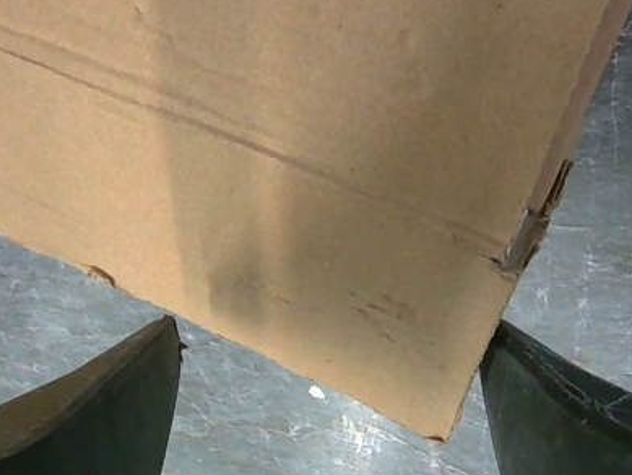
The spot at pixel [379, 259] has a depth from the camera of 0.126 metres.
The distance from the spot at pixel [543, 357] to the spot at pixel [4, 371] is 0.376 metres.
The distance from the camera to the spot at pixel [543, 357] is 0.115 metres.
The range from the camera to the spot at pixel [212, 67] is 0.123 metres.
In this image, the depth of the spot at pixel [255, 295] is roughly 0.147 metres.
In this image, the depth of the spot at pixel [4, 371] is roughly 0.399 metres.
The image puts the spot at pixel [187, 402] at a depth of 0.320 metres.
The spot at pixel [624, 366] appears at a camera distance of 0.197 metres.
